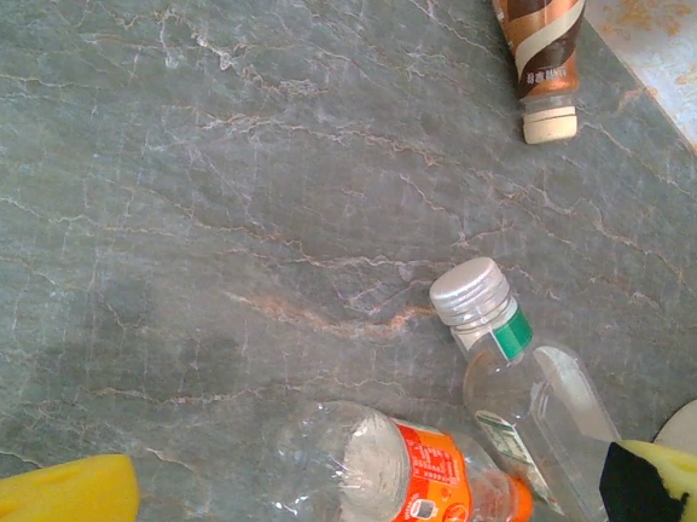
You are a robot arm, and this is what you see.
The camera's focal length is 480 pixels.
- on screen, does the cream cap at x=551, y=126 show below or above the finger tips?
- above
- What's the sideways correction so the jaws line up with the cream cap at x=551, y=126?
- right by 4.5 inches
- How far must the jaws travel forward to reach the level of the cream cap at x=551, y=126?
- 9.7 inches
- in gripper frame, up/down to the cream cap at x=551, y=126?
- up by 1.4 inches
